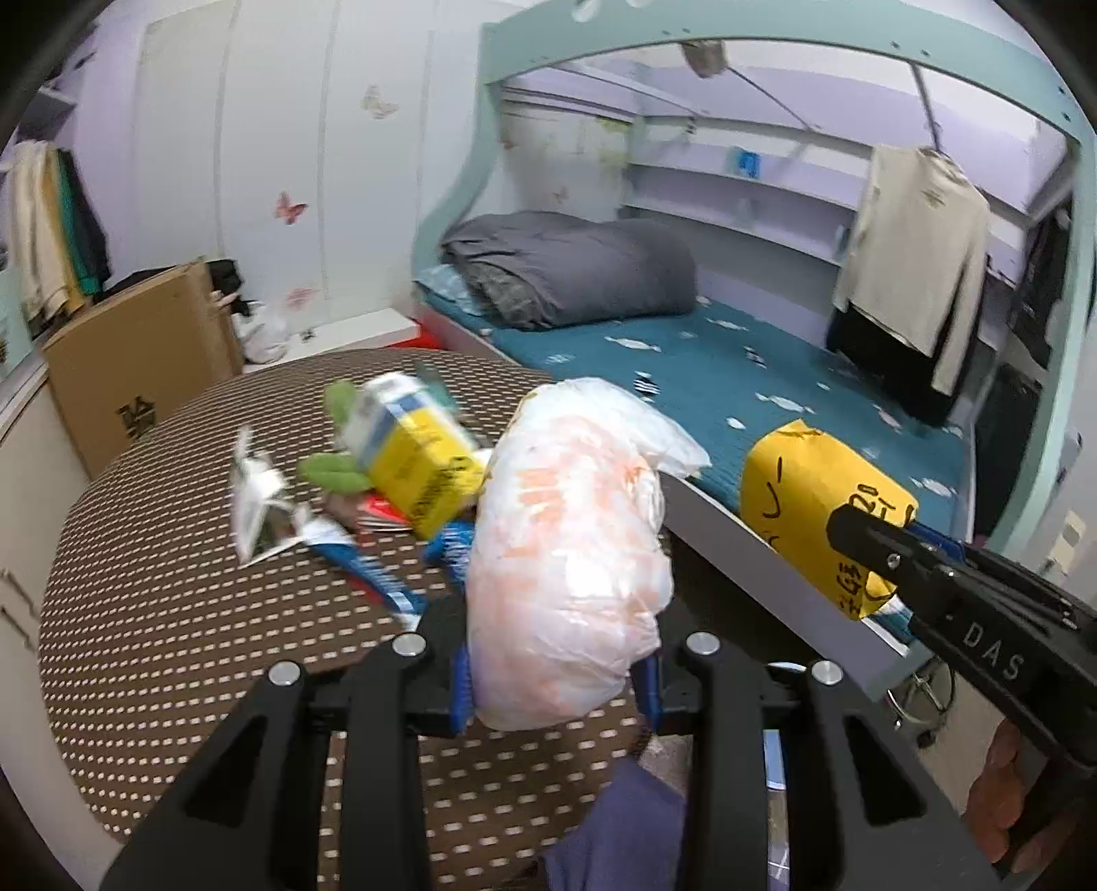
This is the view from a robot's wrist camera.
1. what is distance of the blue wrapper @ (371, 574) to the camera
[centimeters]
Looks like 21.4 centimeters.
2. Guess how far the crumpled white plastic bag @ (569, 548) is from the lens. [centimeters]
It's about 7.7 centimeters away.
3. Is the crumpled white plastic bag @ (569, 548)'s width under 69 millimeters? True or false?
true
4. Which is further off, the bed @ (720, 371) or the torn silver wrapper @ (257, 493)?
It would be the bed.
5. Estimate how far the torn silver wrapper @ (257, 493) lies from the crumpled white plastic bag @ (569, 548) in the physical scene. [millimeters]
approx 234 millimeters
